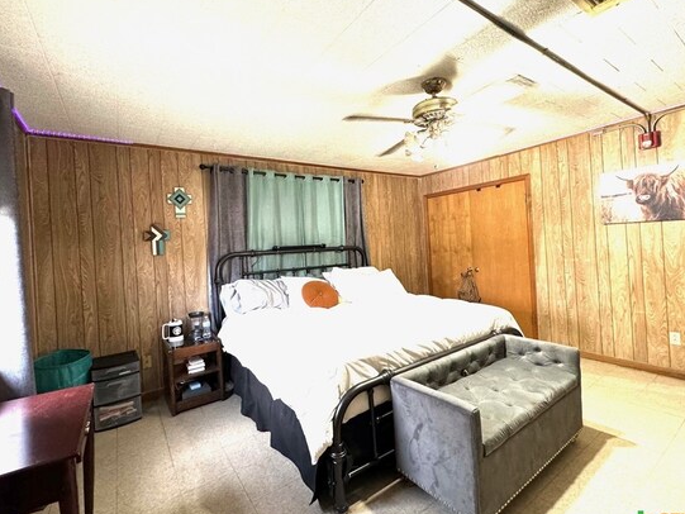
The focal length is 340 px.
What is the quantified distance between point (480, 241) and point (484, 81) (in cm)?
260

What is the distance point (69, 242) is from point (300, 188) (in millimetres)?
2227

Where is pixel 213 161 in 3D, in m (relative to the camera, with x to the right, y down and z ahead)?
(-1.35, -1.01, 3.47)

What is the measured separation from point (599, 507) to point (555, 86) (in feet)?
8.37

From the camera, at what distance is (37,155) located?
8.94ft

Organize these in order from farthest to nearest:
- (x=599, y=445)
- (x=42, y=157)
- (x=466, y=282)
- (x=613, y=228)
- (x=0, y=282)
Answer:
(x=466, y=282) → (x=613, y=228) → (x=42, y=157) → (x=599, y=445) → (x=0, y=282)

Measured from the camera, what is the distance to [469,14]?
154cm

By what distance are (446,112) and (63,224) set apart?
10.4ft

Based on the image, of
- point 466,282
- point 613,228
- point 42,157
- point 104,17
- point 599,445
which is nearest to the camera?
point 104,17

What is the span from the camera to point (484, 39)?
1.74 metres

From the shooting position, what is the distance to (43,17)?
4.62 ft

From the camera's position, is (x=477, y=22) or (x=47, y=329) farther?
(x=47, y=329)

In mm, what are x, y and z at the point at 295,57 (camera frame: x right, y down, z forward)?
(-260, -1109, 1823)

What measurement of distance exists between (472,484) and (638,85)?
9.42 feet

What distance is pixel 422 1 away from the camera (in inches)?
56.7

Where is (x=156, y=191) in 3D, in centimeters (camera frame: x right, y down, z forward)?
(-178, -63, 319)

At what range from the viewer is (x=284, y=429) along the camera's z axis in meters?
2.09

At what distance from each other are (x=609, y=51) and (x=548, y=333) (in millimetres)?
2987

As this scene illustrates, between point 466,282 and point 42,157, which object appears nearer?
point 42,157

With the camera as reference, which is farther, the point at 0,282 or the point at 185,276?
the point at 185,276

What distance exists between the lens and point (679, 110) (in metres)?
2.87

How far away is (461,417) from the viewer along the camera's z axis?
1536 mm

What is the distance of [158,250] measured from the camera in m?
3.19
